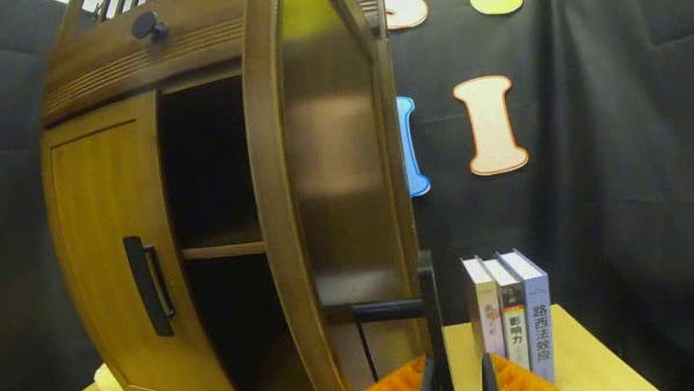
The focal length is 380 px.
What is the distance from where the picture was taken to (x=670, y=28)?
435mm

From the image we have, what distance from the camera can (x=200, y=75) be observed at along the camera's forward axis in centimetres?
39.6

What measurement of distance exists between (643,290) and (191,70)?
893mm

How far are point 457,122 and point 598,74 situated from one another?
43.1 cm

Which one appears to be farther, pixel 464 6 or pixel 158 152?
pixel 464 6

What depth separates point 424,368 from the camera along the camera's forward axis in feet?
0.391

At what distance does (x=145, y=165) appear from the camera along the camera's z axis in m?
0.408

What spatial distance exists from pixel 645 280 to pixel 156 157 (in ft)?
2.863

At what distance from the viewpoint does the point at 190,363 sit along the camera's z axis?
440 millimetres

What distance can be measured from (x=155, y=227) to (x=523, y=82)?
1001 mm

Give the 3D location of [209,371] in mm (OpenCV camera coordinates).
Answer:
(-211, 269, 440)

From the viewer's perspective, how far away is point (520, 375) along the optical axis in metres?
0.105

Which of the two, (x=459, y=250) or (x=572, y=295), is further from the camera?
(x=459, y=250)

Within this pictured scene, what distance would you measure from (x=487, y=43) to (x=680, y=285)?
0.908 meters

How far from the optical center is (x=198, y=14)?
387mm

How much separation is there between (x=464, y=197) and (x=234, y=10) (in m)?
0.841

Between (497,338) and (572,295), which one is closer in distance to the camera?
(497,338)

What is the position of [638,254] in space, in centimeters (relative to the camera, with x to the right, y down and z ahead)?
(57.8, 14.5, 57.1)

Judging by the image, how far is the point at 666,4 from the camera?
1.394ft

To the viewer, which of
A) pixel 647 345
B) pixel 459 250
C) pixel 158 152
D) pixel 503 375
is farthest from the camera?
pixel 459 250

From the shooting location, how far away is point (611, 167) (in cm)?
65.7

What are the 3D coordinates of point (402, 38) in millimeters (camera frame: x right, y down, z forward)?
(145, -545, 1038)

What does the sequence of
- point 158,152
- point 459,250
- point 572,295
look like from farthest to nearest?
point 459,250
point 572,295
point 158,152
